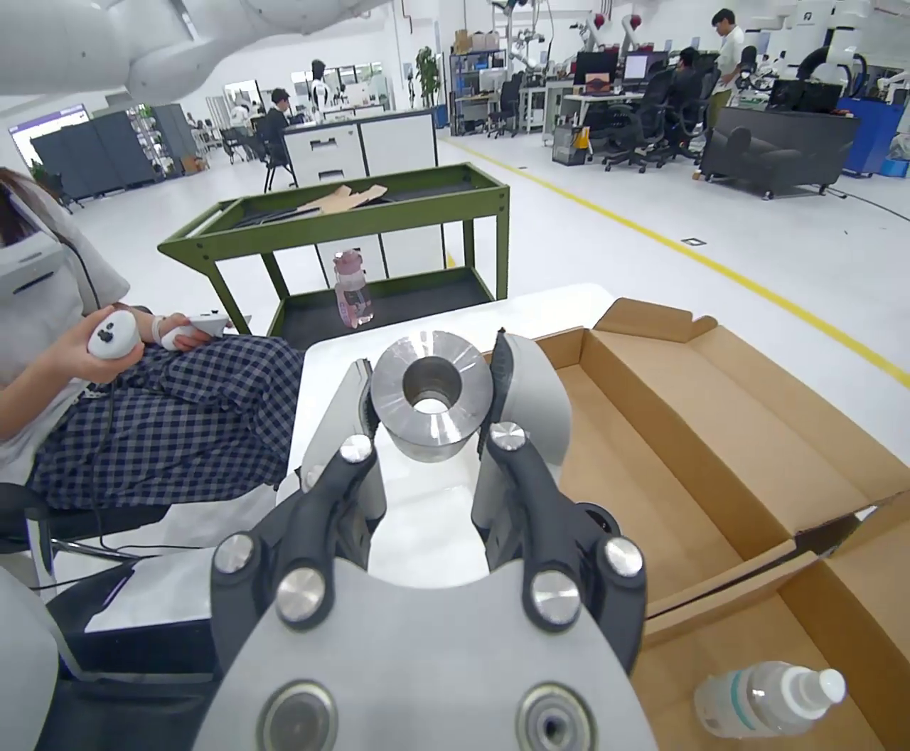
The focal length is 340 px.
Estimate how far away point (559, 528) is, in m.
0.068
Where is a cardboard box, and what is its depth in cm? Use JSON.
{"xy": [715, 460], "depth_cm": 30.4}
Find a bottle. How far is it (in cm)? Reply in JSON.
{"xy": [772, 684], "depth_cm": 15.6}
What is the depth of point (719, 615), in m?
0.245
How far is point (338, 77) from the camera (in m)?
4.837
